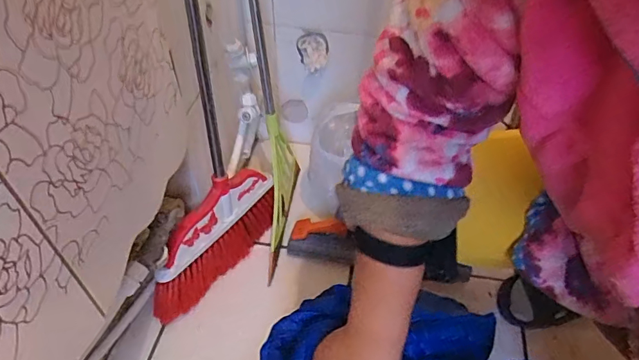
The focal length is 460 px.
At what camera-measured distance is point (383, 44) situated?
359 millimetres

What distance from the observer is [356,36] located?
3.043 feet

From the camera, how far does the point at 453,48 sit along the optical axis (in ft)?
0.960

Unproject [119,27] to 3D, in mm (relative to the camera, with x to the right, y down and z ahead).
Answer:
(-195, -148, 447)

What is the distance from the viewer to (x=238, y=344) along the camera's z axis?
797mm

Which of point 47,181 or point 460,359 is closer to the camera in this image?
point 47,181

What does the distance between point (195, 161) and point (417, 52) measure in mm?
599

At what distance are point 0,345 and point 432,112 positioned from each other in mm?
372

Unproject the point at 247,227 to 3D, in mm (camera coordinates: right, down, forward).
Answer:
(-139, 92, 890)

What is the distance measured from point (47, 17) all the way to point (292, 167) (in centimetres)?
70.4

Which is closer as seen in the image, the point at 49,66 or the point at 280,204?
the point at 49,66

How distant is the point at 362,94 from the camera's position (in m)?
0.381

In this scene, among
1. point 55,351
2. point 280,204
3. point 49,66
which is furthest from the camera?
point 280,204

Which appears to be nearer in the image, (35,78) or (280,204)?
(35,78)

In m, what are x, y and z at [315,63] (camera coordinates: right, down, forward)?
(-0.009, -0.240, 0.947)

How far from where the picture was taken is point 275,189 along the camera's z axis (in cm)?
93.0

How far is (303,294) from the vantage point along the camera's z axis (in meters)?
0.851

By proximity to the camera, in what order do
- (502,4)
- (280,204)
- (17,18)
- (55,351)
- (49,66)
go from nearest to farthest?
1. (502,4)
2. (17,18)
3. (49,66)
4. (55,351)
5. (280,204)

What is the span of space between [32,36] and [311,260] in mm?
628

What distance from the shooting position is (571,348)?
792 mm

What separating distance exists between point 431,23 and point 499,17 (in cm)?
4.6

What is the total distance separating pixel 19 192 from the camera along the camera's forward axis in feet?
1.131

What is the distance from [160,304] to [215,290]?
10.9 cm
